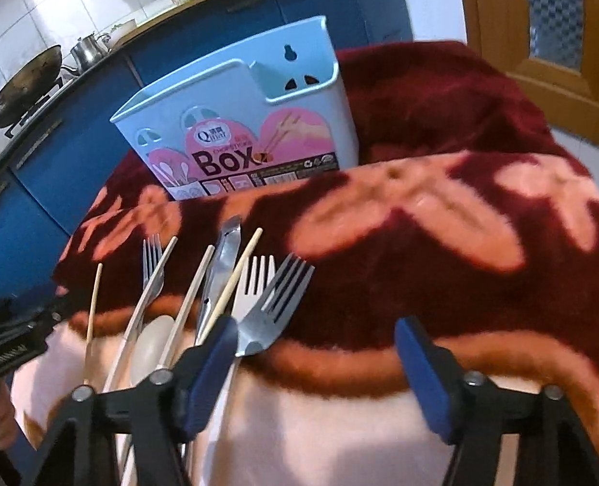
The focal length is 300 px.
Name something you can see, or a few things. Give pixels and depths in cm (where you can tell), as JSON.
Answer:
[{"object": "light blue box", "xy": [237, 121], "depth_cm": 19.0}, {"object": "wooden door", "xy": [550, 15]}, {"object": "pale spoon", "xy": [150, 348], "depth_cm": 16.8}, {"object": "wok", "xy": [20, 87]}]

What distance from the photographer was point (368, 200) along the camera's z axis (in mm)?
184

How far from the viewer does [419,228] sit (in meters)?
0.16

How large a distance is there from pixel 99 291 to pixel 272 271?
0.18 m

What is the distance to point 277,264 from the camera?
0.578 ft

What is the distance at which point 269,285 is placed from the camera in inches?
6.30

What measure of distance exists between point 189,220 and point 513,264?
9.27 inches

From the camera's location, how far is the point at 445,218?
155 millimetres

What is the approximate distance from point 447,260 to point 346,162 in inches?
4.48

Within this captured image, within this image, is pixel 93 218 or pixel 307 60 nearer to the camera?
pixel 307 60

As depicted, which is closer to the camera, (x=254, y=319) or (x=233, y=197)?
(x=254, y=319)

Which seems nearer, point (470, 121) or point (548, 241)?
point (548, 241)

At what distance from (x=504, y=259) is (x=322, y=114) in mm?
143

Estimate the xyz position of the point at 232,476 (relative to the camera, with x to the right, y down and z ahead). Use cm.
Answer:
(-3.4, 11.1, 10.6)

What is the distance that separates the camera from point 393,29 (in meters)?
1.03

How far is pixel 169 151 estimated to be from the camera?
219 millimetres

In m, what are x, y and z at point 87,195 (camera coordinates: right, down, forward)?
(-0.526, -0.117, 0.589)

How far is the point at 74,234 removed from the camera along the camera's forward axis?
33.1 cm
